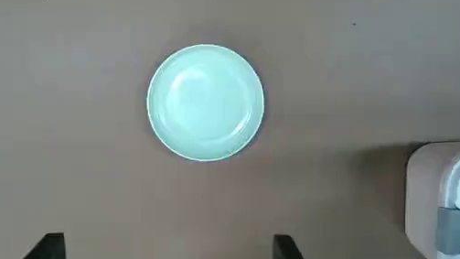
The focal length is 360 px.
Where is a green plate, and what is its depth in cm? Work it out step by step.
Pixel: (205, 91)
Edges: (147, 102), (263, 102)
Span in the image = 263 − 147 = 116 px
True span ≈ 20.0 cm
Distance from the camera = focal length × true span ÷ span in the image = 360 × 20.0 ÷ 116 = 62.1 cm
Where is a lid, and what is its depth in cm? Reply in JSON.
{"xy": [459, 213], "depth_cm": 46.9}
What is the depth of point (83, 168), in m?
0.65
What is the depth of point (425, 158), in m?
0.56
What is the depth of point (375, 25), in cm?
60.5
